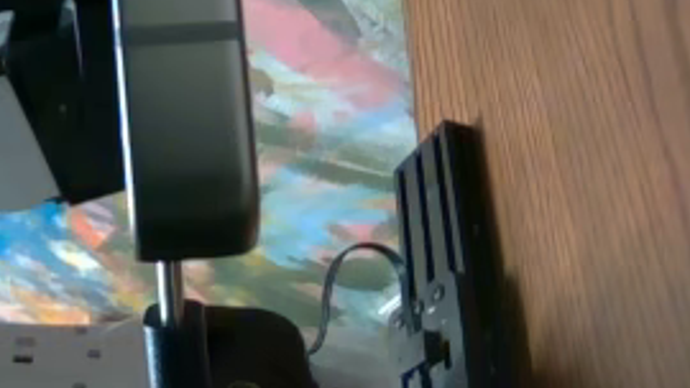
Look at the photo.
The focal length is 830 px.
**Question:** How much distance separates the camera from the surface at <297, 126>? In centimeters, please. Digits only.
**Answer:** 109.0

**Question:** How far away from the viewer does the surface at <8, 195> sit? In centimeters, please. Digits only.
**Answer:** 24.8

**Question:** quick q: the surface at <486, 215> under 20 centimeters from the cam? (Y/N)
**Answer:** N.

**Question:** Depth of the surface at <596, 174> from the viewer? In centimeters, please. Digits only.
**Answer:** 41.7

**Question:** What's the depth to the surface at <90, 44>? In centimeters, please. Digits only.
**Answer:** 23.0

**Question:** How far is it from the surface at <486, 215> over to the surface at <596, 174>? In centimeters, please. Digits only.
**Answer:** 8.2

